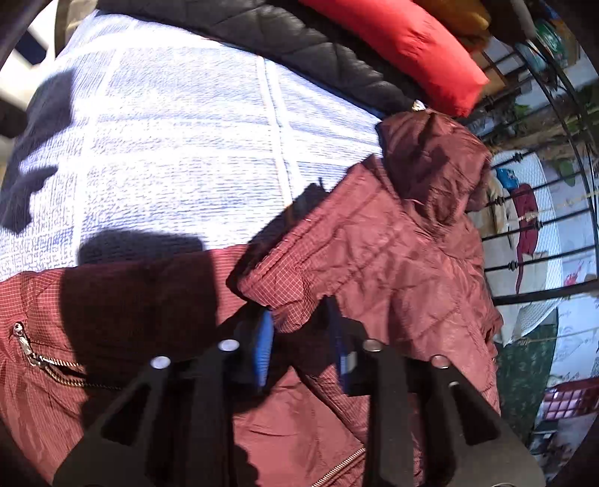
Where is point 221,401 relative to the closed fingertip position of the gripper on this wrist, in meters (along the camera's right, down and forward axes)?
(-0.021, 0.006, -0.082)

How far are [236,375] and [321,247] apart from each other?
0.266 feet

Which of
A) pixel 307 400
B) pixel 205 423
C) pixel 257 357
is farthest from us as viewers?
pixel 307 400

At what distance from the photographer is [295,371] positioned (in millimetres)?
119

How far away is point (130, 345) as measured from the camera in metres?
0.088

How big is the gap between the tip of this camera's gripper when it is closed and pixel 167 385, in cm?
8.8

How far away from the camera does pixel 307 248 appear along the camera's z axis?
0.120 m

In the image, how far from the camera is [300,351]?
0.114 meters

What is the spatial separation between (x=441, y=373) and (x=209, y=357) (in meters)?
0.076

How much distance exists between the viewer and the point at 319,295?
0.396ft

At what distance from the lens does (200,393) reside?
0.049 meters

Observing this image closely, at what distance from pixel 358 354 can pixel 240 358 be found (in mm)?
41

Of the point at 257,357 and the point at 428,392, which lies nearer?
the point at 428,392

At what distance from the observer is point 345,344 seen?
78 mm

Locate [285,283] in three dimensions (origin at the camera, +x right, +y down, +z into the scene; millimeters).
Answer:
(-6, 21, 111)

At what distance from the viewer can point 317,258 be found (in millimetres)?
124

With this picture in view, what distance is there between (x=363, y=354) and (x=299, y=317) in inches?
1.98

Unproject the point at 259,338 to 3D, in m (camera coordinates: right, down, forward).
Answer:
(-0.014, 0.037, 0.081)

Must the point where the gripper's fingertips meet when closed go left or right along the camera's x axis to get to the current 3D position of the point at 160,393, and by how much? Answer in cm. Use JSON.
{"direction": "left", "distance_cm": 4.0}

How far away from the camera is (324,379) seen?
112 millimetres

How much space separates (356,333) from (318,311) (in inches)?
1.41

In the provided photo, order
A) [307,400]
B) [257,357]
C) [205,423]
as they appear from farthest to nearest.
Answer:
[307,400] → [257,357] → [205,423]

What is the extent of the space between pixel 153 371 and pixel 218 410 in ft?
0.092

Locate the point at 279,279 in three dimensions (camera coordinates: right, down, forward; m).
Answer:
(-0.009, 0.019, 0.110)

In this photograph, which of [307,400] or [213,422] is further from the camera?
[307,400]

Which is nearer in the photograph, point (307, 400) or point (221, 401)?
point (221, 401)
